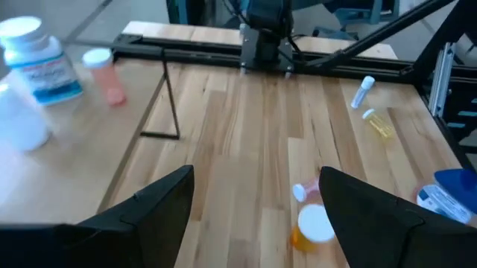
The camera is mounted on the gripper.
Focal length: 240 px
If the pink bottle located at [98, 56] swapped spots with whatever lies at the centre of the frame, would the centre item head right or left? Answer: left
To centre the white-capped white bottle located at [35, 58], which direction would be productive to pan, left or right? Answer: left
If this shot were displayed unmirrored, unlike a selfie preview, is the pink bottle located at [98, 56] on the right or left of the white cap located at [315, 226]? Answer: left
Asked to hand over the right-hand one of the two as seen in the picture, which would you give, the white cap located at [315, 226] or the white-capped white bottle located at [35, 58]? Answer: the white cap
